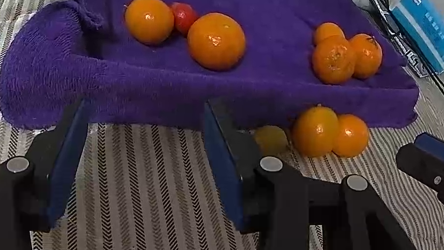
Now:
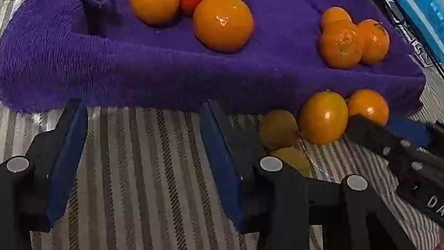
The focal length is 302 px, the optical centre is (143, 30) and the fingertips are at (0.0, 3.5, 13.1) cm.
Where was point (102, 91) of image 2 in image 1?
[100, 109]
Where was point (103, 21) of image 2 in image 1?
[101, 42]
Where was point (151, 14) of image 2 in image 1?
[147, 35]
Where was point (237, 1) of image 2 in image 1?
[229, 21]
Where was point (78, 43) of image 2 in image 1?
[77, 64]
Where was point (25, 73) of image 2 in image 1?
[27, 92]
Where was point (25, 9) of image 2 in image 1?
[26, 30]
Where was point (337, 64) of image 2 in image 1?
[330, 79]
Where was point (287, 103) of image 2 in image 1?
[279, 118]
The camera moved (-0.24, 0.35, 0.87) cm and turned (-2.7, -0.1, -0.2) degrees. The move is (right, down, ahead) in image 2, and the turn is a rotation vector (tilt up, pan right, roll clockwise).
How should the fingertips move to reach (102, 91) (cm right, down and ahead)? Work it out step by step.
Match in image 1: (100, 109)
Lens distortion: small
With the camera's turn undone = (100, 109) rotated by (2.7, 0.1, 0.2) degrees = (101, 94)
Shift in y = 94 - 91 = 3 px, too small to triangulate
Estimated depth ~ 14.7 cm
Right of the camera = (x - centre x) * depth / focal length = (102 - 143) * 14.7 / 302 = -2.0 cm
Down from the camera = (y - centre y) * depth / focal length = (91 - 30) * 14.7 / 302 = 3.0 cm
Offset = (right, down, depth) - fingertips = (-2.0, 3.0, 14.7) - (0.0, 3.5, 13.1) = (-2.0, -0.5, 1.6) cm
If I closed now, would that point be between the fingertips? no
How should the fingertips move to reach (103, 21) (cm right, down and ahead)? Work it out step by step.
Match in image 1: (101, 42)
Lens distortion: small
With the camera's turn undone = (101, 42) rotated by (2.7, 0.1, 0.2) degrees = (102, 28)
Shift in y = 28 - 21 = 7 px, too small to triangulate
Estimated depth ~ 18.7 cm
Right of the camera = (x - centre x) * depth / focal length = (103 - 143) * 18.7 / 302 = -2.5 cm
Down from the camera = (y - centre y) * depth / focal length = (21 - 30) * 18.7 / 302 = -0.6 cm
Offset = (right, down, depth) - fingertips = (-2.5, -0.6, 18.7) - (0.0, 3.5, 13.1) = (-2.5, -4.1, 5.6) cm
If I closed now, would that point be between the fingertips? no
